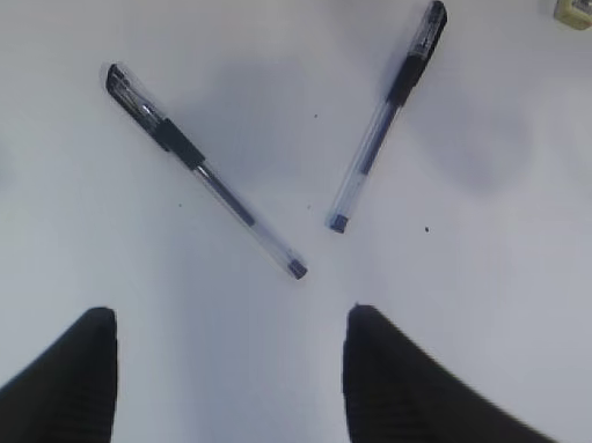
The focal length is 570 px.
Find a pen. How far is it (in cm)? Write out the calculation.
Pixel: (436, 16)
Opposite edges: (332, 229), (443, 4)
Size in pixels = √((443 - 332)² + (229 - 4)²) = 251 px
Actual size ≈ 14.8 cm
Distance from the camera = focal length · actual size / size in pixels = 570 · 14.8 / 251 = 33.6 cm
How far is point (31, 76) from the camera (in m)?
0.295
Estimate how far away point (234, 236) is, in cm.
31.1
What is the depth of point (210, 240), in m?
0.308
